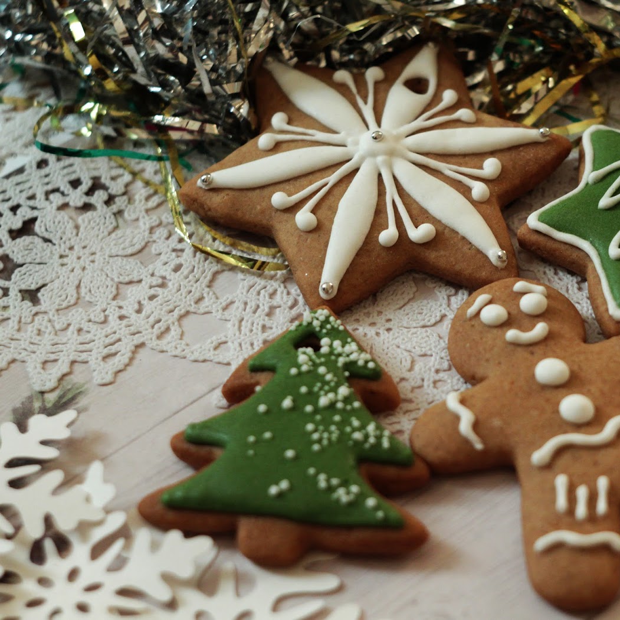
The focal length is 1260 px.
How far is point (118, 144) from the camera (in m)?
0.378
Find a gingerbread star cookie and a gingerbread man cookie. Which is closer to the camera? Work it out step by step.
Gingerbread star cookie: pixel (377, 176), depth ≈ 35.0 cm
Gingerbread man cookie: pixel (578, 440), depth ≈ 30.0 cm
Compare the depths: 30.0 < 35.0
Answer: gingerbread man cookie
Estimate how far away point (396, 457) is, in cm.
30.1
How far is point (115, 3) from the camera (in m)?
0.358
